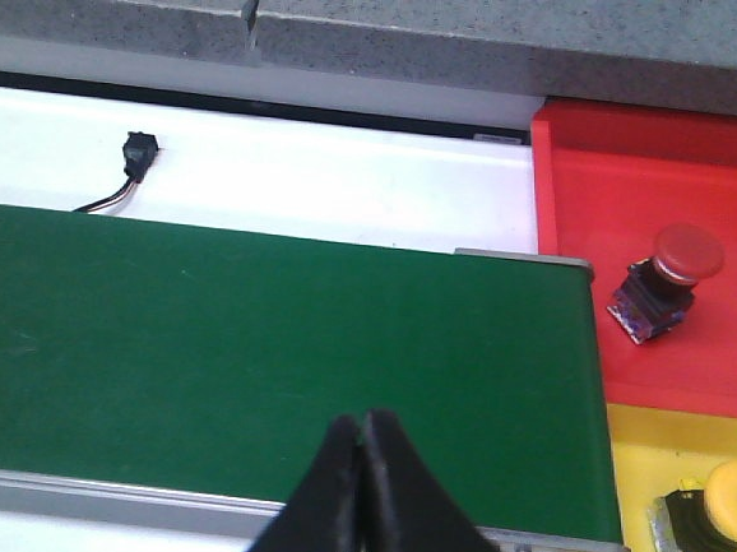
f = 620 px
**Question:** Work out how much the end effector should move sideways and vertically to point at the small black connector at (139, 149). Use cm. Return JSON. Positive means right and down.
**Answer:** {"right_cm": -16.1, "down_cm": -0.8}

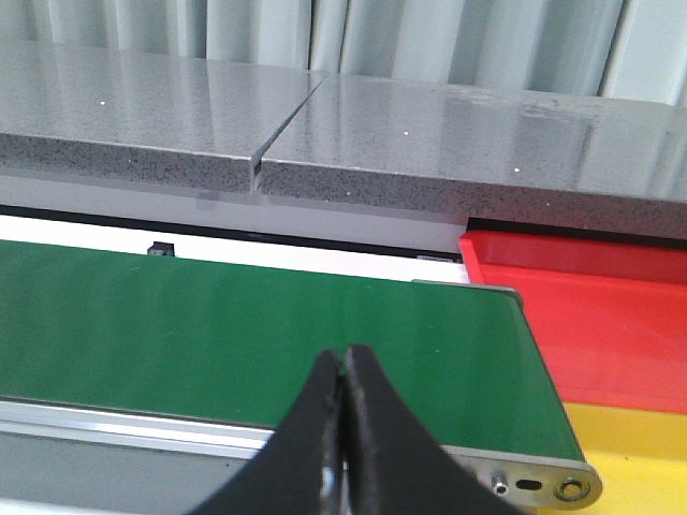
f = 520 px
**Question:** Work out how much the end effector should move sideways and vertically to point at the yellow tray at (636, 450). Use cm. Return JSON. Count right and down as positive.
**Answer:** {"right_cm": 17.9, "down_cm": 16.0}

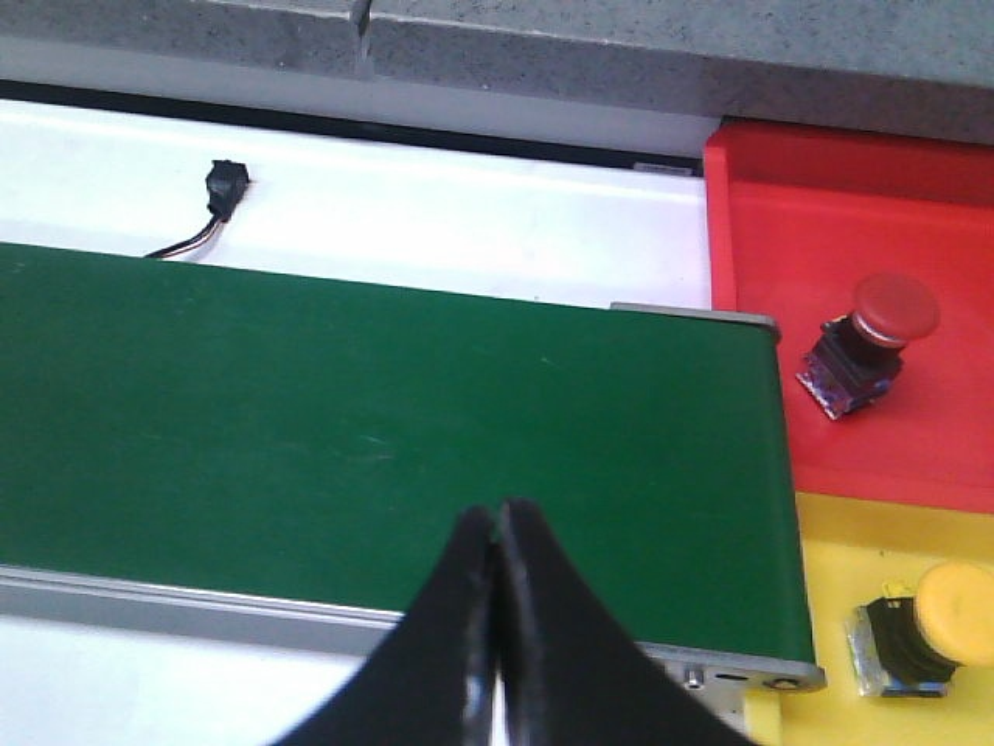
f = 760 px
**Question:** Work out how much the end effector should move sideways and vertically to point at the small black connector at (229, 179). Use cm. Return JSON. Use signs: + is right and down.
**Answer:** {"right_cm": -15.9, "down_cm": -0.9}

